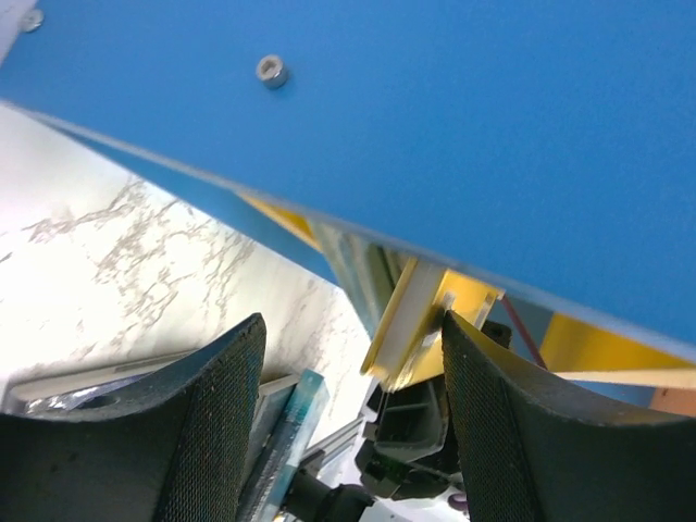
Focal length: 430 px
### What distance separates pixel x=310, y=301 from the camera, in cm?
About 52.3cm from the camera.

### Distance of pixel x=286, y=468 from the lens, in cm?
That's 51.0cm.

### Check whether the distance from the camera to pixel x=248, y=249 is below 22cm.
No.

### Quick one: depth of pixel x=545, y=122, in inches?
The depth is 3.8in.

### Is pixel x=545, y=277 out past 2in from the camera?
Yes.

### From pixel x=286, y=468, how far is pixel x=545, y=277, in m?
My estimate is 0.498m.

